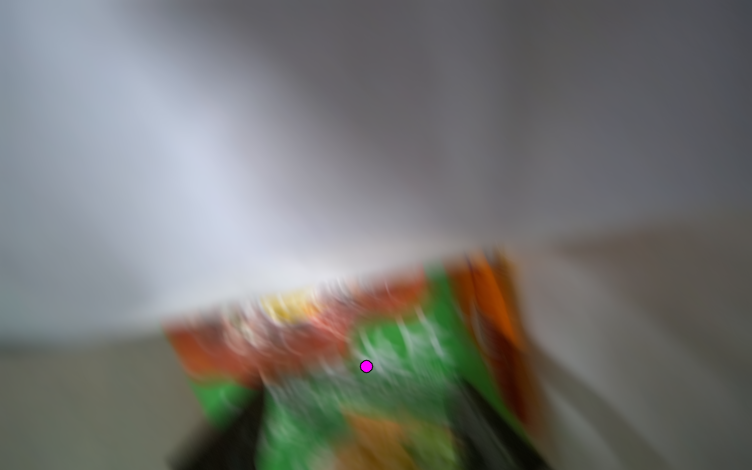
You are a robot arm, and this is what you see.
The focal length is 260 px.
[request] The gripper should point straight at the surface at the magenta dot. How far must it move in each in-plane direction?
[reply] 3 mm right, 7 mm up
